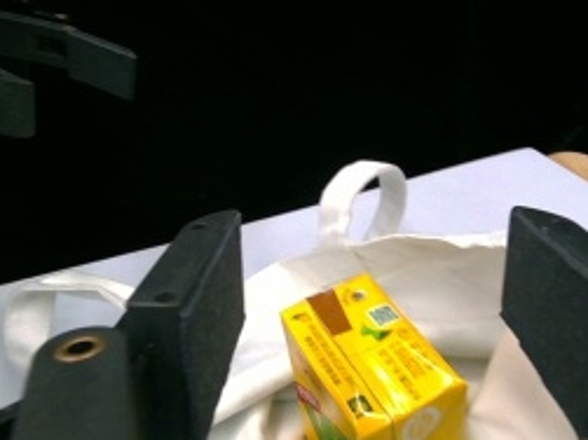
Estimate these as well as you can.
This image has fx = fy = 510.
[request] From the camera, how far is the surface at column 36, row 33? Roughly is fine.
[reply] 259 mm
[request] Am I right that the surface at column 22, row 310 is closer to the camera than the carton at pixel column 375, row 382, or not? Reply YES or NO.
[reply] NO
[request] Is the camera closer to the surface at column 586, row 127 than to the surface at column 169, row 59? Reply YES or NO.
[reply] NO
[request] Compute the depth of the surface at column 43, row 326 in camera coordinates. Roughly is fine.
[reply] 293 mm
